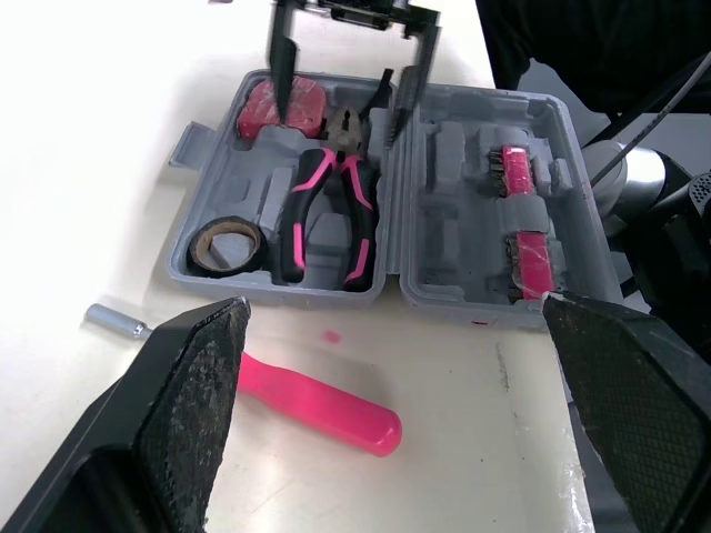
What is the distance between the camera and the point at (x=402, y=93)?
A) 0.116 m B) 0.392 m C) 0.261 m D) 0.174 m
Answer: C) 0.261 m
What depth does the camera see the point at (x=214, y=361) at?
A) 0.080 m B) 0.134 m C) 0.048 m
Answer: A) 0.080 m
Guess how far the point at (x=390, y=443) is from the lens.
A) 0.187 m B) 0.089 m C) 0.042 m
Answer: A) 0.187 m
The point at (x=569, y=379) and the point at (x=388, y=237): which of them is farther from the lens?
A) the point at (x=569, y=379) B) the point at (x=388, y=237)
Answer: B) the point at (x=388, y=237)
